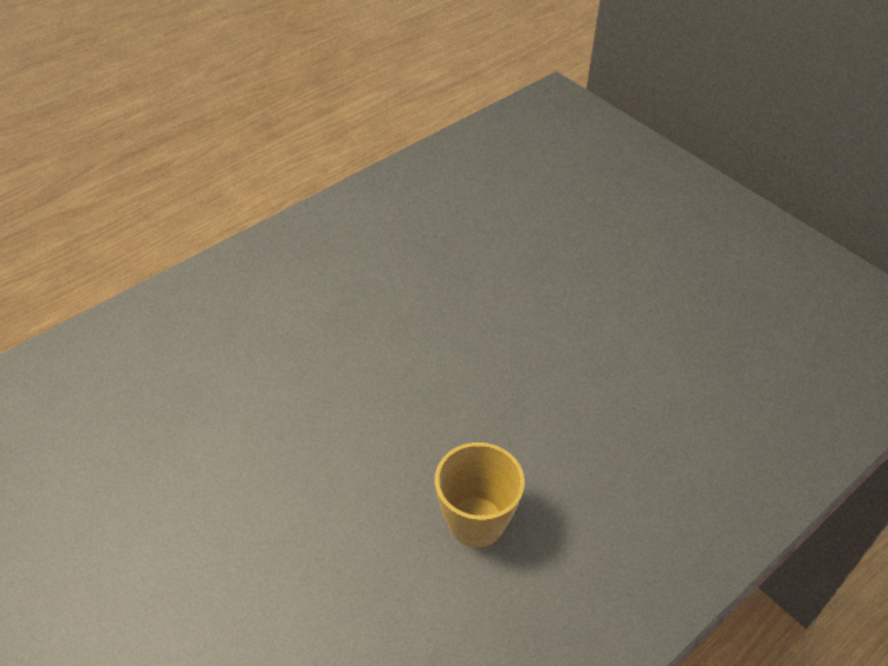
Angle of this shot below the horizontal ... 49 degrees
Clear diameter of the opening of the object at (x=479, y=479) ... 5.3 cm
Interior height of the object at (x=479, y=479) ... 5.1 cm
